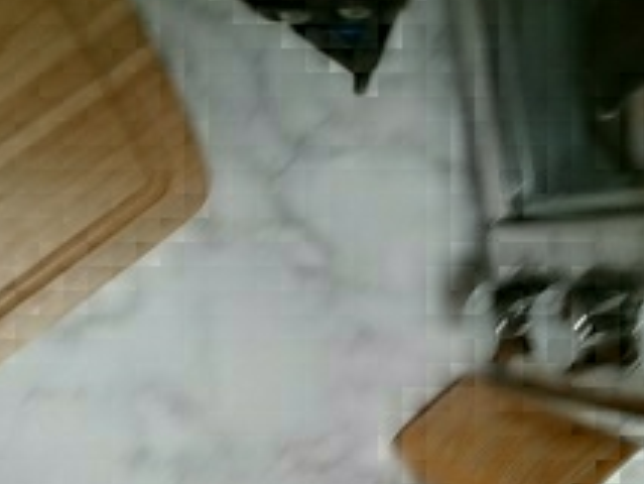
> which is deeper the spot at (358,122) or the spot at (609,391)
The spot at (358,122).
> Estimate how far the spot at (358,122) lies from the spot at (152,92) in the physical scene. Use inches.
Approx. 4.0 inches.
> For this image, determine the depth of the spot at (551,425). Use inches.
Approx. 14.9 inches.
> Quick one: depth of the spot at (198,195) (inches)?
Approx. 16.7 inches.
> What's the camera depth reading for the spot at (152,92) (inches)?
Approx. 16.6 inches.
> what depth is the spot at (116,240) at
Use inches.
Approx. 16.4 inches.
